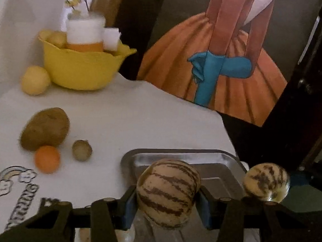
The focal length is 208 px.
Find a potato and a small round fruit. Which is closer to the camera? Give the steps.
Potato: pixel (45, 128), depth ≈ 22.5 cm
Small round fruit: pixel (82, 150), depth ≈ 25.2 cm
Depths: 22.5 < 25.2
Closer to the camera: potato
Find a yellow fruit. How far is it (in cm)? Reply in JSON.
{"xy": [35, 79], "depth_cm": 31.4}
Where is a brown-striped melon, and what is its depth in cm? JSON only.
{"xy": [168, 195], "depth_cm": 12.5}
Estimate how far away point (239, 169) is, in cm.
33.8
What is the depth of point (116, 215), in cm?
10.0
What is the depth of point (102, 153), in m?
0.288
